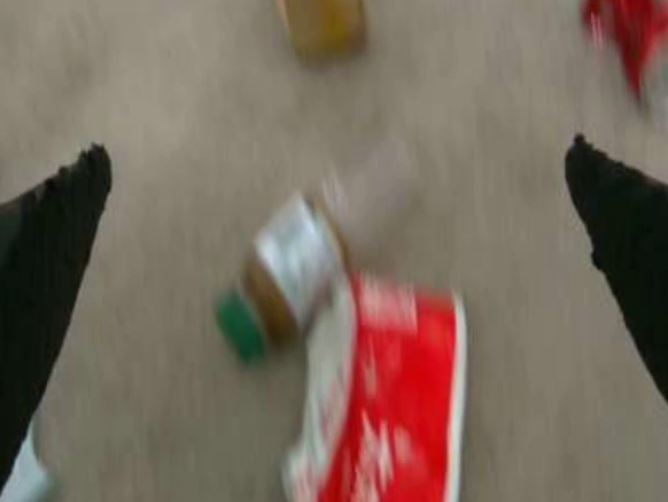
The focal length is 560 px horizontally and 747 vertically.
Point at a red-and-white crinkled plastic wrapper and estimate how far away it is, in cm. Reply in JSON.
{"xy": [373, 463], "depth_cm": 31.9}
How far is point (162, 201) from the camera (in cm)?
49.5
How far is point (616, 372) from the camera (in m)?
0.341
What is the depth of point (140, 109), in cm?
56.6
